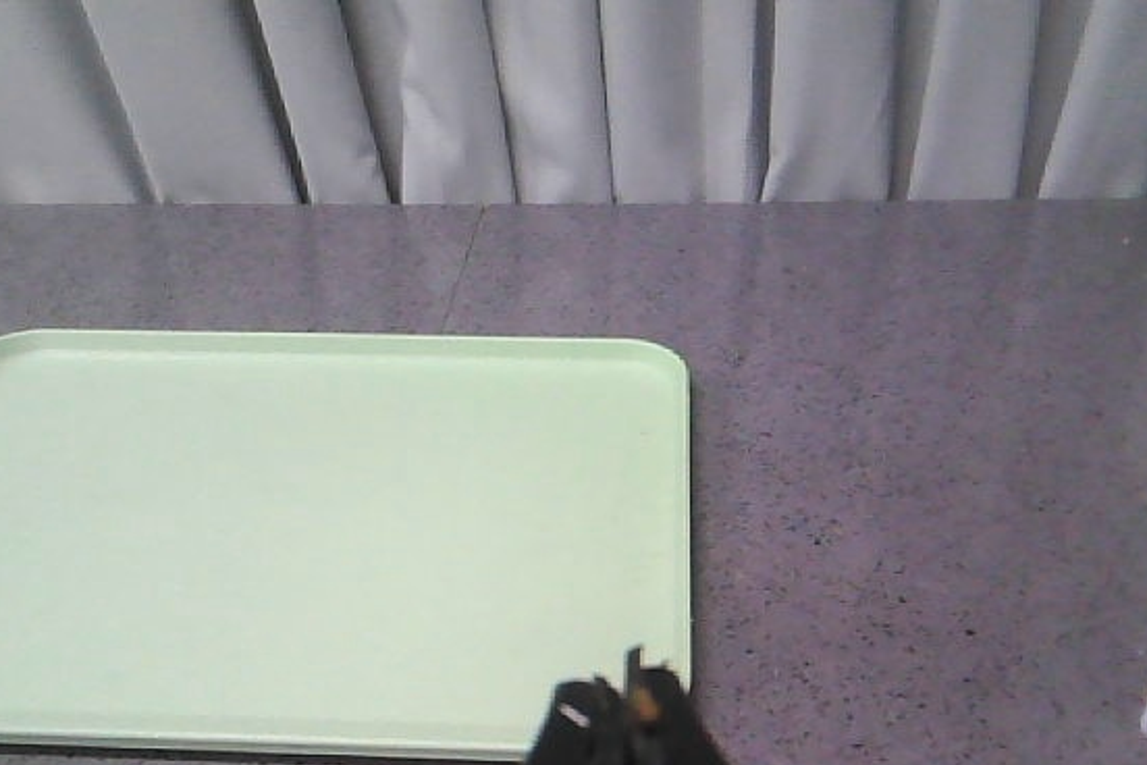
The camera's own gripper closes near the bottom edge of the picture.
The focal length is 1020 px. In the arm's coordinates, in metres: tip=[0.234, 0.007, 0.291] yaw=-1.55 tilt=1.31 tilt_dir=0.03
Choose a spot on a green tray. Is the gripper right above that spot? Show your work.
Green tray: at (248, 541)
Where the gripper would land: below the picture
Offset right in the picture ≈ -0.161 m
Offset up in the picture ≈ 0.254 m
Picture right, in the arm's axes = (cos(yaw), sin(yaw)) = (cos(-1.55), sin(-1.55)) = (0.021, -1.000)
Picture up, in the arm's axes = (-sin(yaw), cos(yaw)) = (1.000, 0.021)
Move = offset right × picture right + offset up × picture up = -0.161 × (0.021, -1.000) + 0.254 × (1.000, 0.021) = (0.251, 0.166) m
New position = tip + move = (0.234, 0.007) + (0.251, 0.166) = (0.485, 0.173) m
Length of the move = √(0.251² + 0.166²) = 0.301 m
Lined up (within 0.02 m)? 0.301 ≥ 0.02, so no
